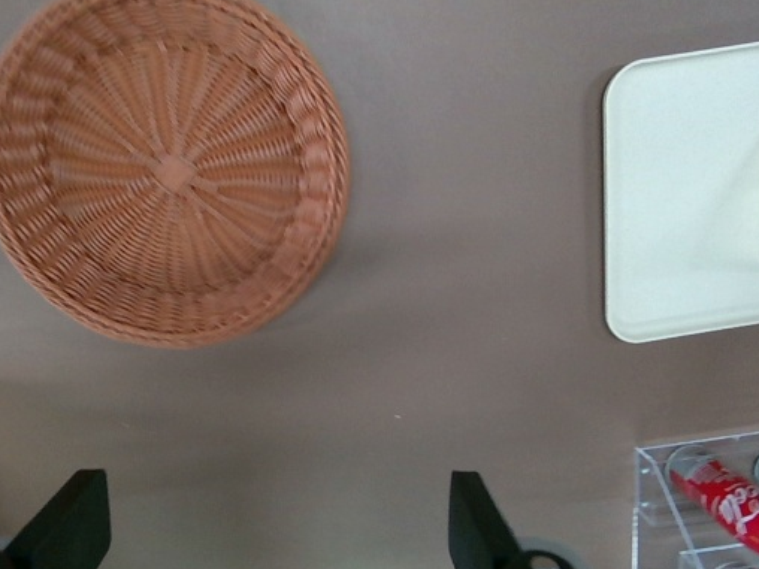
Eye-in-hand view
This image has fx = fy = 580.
the shallow reddish-brown basket near column 163, row 157 horizontal side vs hand = left
gripper line to the shallow reddish-brown basket near column 163, row 157, vertical (wrist cam) (inches; positive means down) = -4
the shallow reddish-brown basket near column 163, row 157 forward offset from the fingertips along the gripper's pointing direction (inches) = 14
